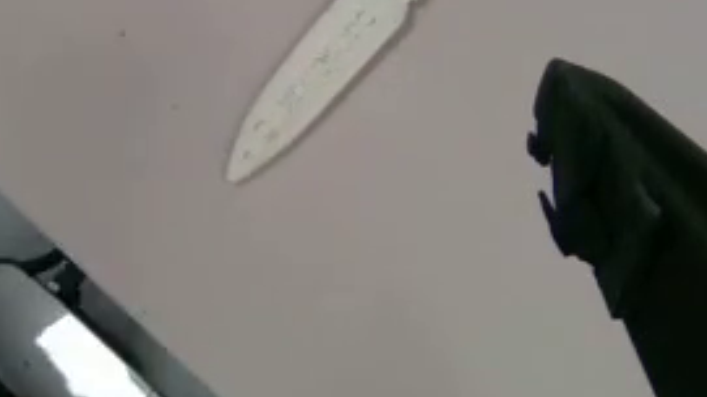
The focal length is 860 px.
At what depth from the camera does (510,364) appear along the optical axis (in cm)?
31.3

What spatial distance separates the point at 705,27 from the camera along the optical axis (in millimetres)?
346

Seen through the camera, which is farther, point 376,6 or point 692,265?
point 376,6

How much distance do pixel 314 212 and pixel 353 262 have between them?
23 millimetres

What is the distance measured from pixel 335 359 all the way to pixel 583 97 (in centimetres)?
20.7

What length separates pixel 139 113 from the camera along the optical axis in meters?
0.327

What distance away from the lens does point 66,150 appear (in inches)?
12.70

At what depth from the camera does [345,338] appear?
31.2cm

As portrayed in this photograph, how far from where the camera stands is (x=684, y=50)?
1.125ft

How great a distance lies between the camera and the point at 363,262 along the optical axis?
31.8 cm

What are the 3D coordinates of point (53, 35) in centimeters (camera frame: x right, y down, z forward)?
(-12.4, -6.7, 33.4)

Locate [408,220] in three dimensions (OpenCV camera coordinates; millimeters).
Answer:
(18, 7, 323)

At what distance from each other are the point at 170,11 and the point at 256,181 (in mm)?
81

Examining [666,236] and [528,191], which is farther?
[528,191]

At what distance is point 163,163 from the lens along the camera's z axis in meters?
0.323

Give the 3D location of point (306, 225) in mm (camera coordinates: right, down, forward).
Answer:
(-19, 10, 320)

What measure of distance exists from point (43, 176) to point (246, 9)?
0.106 metres

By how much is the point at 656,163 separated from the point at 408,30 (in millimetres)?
242

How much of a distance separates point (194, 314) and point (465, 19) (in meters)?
0.154

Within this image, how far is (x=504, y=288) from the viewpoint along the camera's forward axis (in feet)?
1.045
